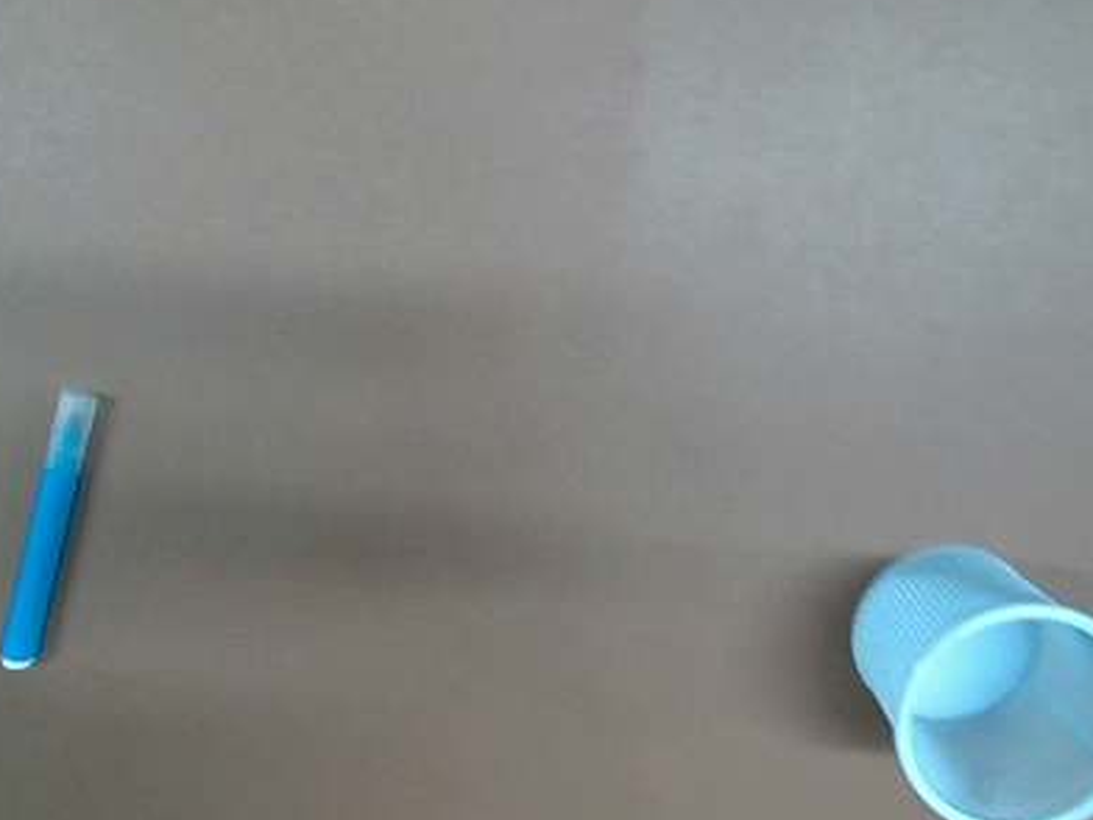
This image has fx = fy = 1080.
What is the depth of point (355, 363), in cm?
45.9
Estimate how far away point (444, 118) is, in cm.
43.4
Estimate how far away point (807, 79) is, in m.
0.43
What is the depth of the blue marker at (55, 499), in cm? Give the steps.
Real span ≈ 13.0 cm
Endpoints: (16, 667), (80, 393)
Span in pixels = sqrt((80 - 16)^2 + (667 - 393)^2) = 281 px
Depth = focal length * real span / span in pixels = 1080 * 13.0 / 281 = 50.0 cm
